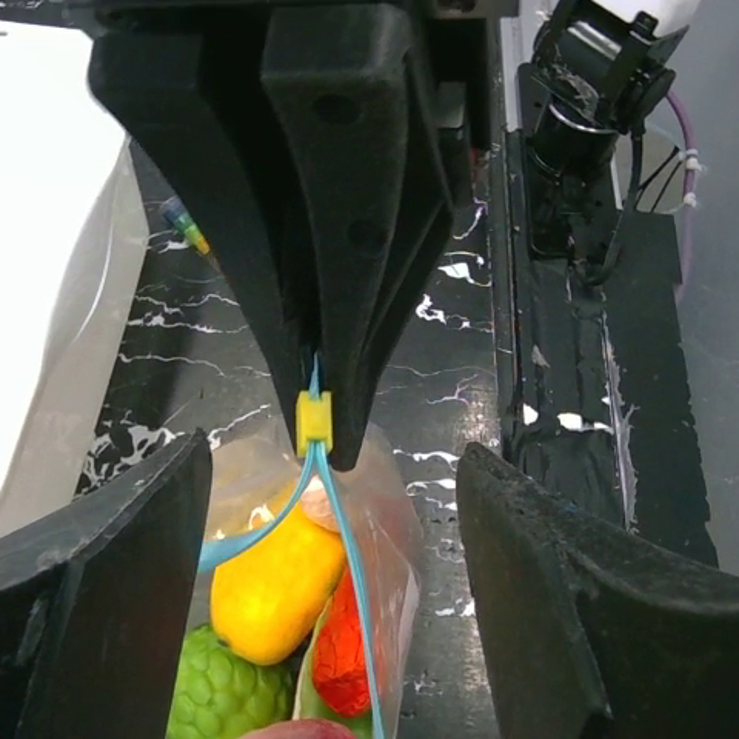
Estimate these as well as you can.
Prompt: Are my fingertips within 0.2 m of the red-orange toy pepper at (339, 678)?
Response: Yes

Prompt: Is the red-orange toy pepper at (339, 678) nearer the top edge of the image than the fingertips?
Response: No

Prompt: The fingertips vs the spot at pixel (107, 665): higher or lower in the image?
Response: Higher

